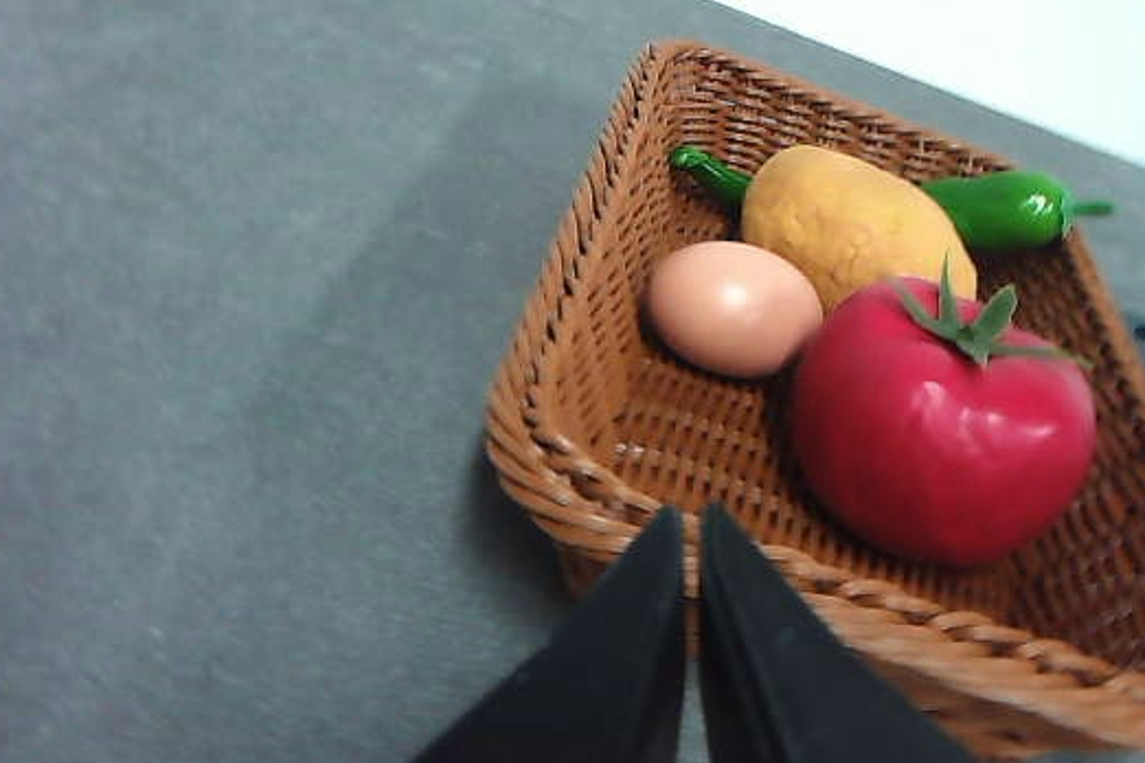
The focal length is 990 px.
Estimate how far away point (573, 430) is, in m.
0.258
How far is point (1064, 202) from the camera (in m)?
0.403
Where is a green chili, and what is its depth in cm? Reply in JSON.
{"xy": [1001, 209], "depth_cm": 40.3}
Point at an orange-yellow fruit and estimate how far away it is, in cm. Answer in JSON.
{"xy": [856, 222], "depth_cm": 34.9}
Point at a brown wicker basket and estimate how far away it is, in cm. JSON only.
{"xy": [608, 270], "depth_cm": 29.3}
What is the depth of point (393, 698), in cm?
21.8
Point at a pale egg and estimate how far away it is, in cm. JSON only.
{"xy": [733, 308], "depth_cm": 31.4}
